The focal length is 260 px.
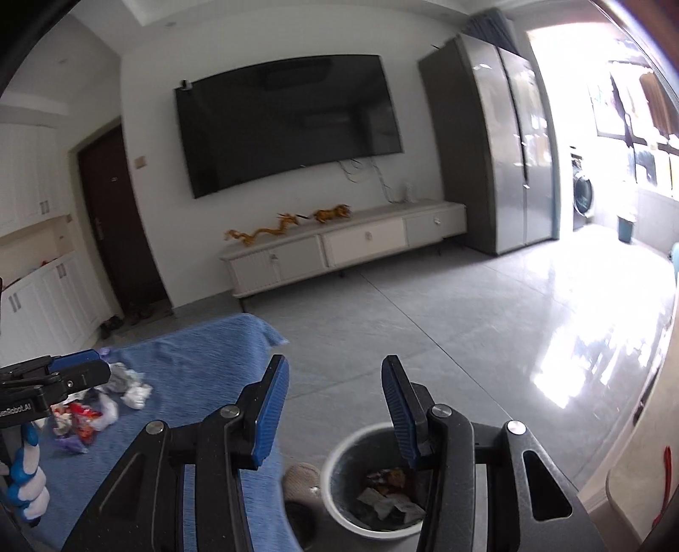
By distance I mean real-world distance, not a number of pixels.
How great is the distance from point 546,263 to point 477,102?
126.0cm

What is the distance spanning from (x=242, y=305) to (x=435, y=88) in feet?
7.417

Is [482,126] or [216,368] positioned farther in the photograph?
[482,126]

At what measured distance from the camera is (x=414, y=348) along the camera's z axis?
1.060 meters

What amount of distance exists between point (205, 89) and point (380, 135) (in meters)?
1.322

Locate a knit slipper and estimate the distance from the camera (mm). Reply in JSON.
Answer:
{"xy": [301, 477], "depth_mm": 566}

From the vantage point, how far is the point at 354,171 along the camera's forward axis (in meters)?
1.775

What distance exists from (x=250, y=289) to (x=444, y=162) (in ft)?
5.988

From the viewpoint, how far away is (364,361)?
3.453 ft

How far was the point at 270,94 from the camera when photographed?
1347mm

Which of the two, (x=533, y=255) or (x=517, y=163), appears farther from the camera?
(x=533, y=255)

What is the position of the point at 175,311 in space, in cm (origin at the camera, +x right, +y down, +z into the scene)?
(-128.9, 13.2, 183.4)

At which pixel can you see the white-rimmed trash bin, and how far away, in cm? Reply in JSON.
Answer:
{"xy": [339, 458], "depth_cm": 44.0}

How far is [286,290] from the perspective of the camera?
184.8cm

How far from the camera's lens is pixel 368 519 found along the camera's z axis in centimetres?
42.1

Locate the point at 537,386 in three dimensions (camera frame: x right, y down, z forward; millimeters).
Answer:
(730, 327, 691)

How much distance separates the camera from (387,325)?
1.255 metres

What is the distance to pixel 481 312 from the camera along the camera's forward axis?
1.175 m

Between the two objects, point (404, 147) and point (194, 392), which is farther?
point (404, 147)
